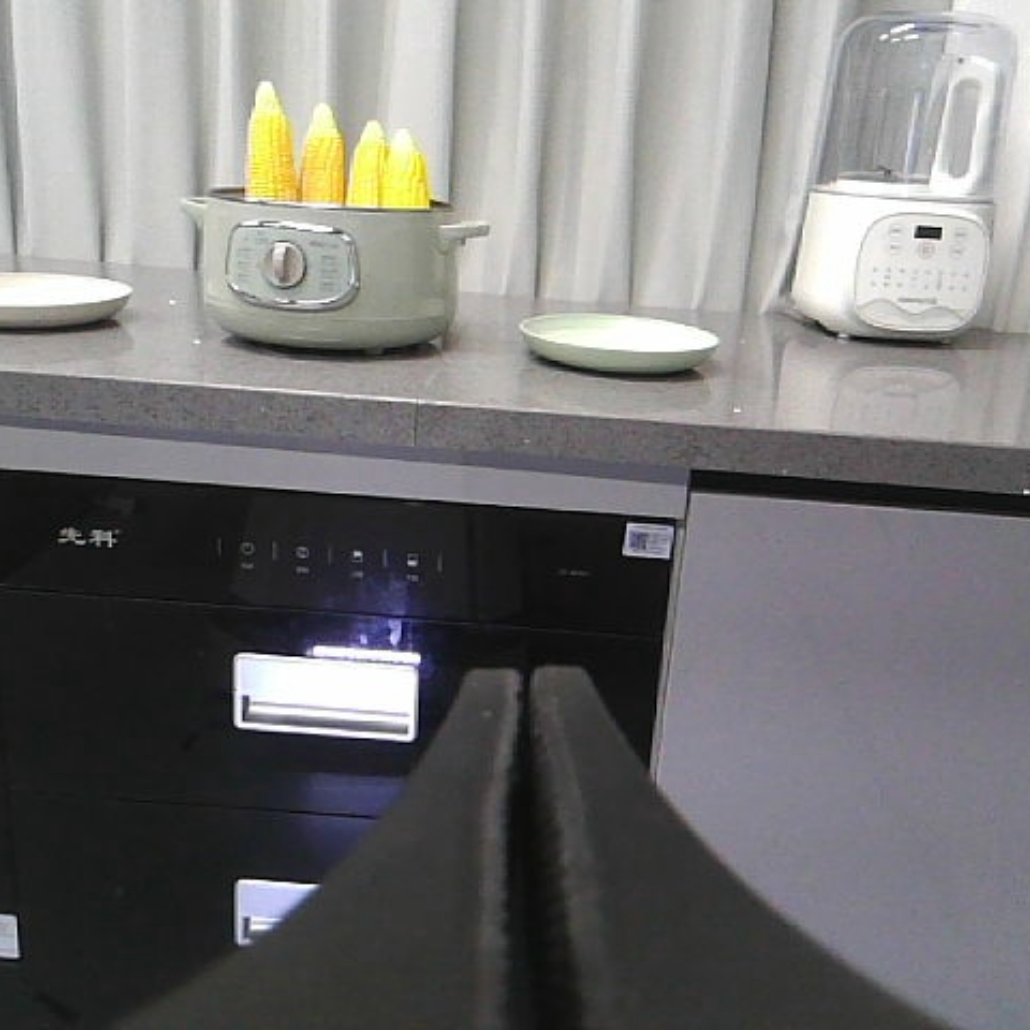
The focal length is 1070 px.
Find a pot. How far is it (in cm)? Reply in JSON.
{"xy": [327, 277], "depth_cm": 94.8}
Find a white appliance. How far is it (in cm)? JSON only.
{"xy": [900, 202], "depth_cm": 122.7}
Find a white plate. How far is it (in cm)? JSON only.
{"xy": [31, 312], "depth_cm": 99.3}
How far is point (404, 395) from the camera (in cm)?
87.9
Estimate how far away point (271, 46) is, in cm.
140.8
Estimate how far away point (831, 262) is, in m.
1.28
